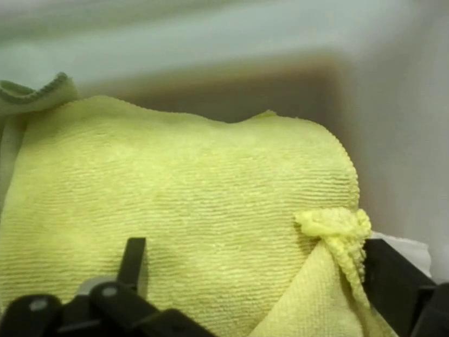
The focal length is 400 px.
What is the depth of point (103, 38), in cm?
23.0
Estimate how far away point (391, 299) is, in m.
0.14
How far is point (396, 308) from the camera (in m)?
0.13
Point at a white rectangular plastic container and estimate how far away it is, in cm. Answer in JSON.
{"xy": [391, 68], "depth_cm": 19.7}
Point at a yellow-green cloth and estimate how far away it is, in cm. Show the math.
Pixel: (234, 193)
Edges: (3, 204), (365, 238)
Span in the image = √((365 − 3)² + (238 − 204)²) = 364 px
Physical span ≈ 15.5 cm
Distance = focal length × physical span / span in the image = 400 × 15.5 / 364 = 17.0 cm
